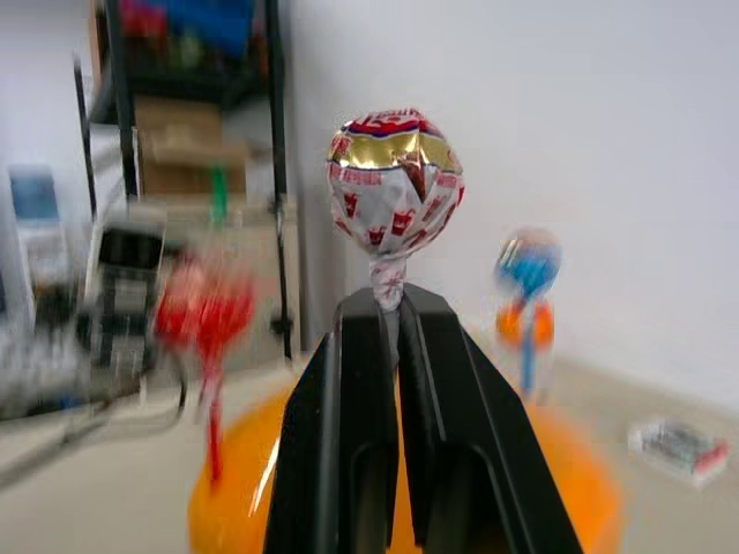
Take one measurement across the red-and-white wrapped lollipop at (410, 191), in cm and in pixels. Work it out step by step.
Physical size ≈ 2.6 cm
Opposite edges: (342, 230), (459, 165)
Apparent size = √((459 − 342)² + (230 − 165)²) = 134 px
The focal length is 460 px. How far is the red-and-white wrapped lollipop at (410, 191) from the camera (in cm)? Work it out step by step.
Depth = focal length × physical size / apparent size = 460 × 2.6 / 134 = 8.9 cm
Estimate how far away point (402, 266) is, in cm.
8.9
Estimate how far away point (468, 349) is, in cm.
7.1
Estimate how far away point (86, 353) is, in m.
0.309
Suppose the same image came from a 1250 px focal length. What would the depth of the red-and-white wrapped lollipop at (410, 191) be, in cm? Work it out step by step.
Depth = focal length × physical size / apparent size = 1250 × 2.6 / 134 = 24.3 cm
